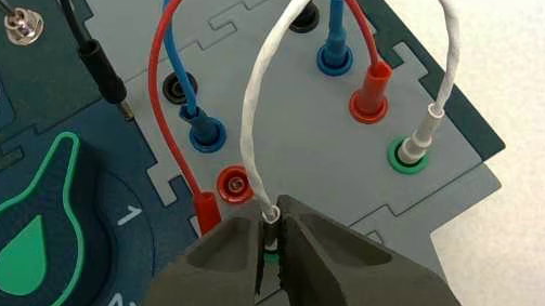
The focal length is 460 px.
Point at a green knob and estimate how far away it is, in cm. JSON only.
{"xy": [30, 243], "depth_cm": 14.7}
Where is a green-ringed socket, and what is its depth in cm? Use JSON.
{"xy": [406, 156], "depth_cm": 15.2}
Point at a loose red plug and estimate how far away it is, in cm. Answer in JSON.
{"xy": [207, 209], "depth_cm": 15.2}
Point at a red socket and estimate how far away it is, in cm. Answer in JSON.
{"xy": [236, 186], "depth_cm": 15.9}
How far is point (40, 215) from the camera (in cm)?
15.0
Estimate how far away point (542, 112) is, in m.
0.19
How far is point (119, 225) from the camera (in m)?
0.17
